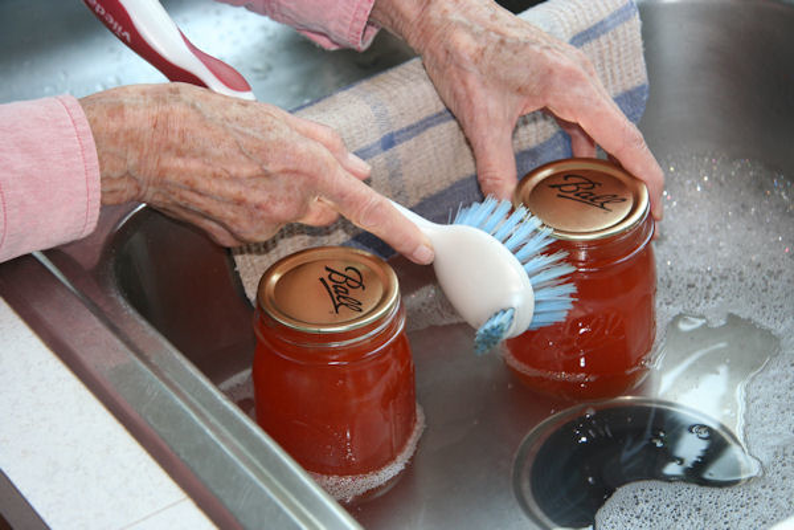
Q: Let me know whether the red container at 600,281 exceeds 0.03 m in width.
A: Yep
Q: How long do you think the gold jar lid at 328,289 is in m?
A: 0.068
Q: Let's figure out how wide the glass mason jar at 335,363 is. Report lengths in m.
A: 0.076
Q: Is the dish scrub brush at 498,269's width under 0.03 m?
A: Nope
